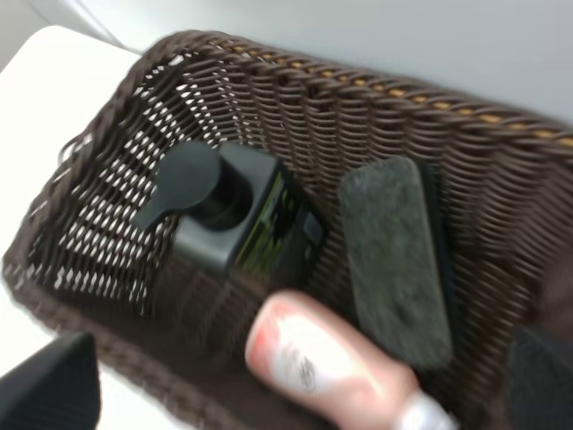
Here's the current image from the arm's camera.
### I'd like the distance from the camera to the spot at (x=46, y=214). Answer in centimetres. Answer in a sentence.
That's 36.8 cm.

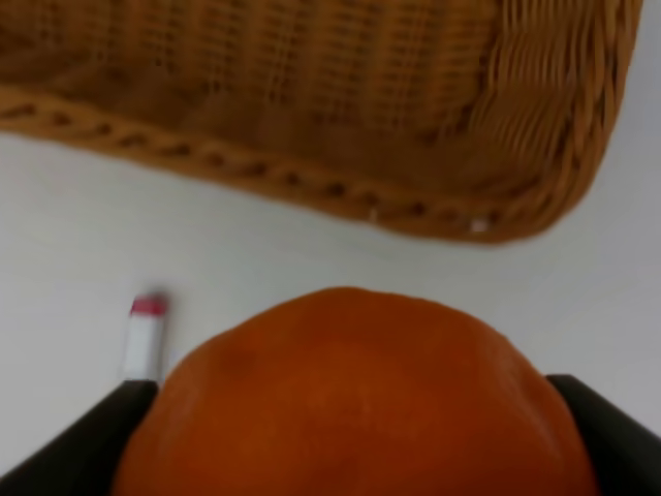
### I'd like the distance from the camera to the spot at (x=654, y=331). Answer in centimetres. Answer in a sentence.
That's 28.4 cm.

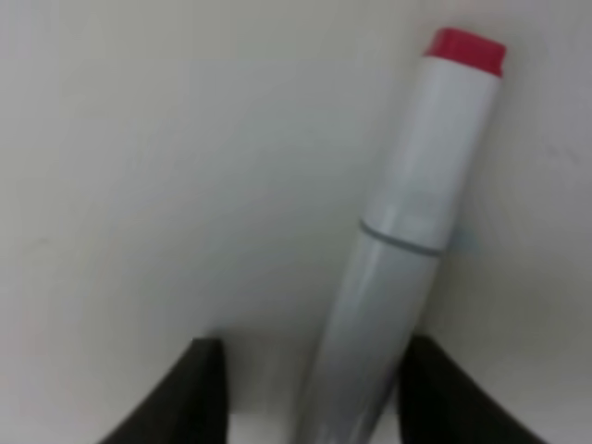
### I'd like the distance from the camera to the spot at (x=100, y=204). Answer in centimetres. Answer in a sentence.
That's 11.7 cm.

